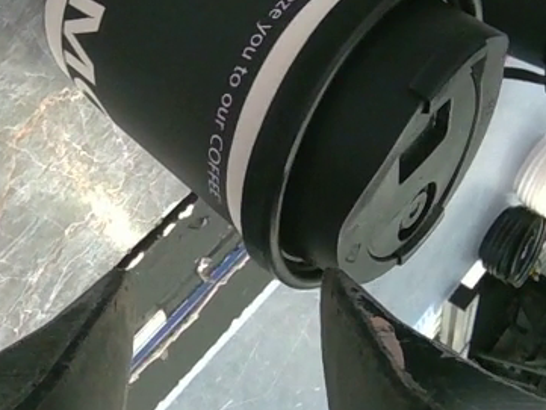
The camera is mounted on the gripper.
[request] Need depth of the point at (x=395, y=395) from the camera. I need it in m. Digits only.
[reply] 0.079
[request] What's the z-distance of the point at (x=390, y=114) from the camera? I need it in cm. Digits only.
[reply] 13.5
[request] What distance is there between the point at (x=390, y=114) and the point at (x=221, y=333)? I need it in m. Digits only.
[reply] 0.282
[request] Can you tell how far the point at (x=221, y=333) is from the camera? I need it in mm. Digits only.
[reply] 395
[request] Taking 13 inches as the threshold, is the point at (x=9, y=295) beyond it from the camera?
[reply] No
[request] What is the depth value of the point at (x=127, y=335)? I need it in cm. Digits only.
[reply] 13.4
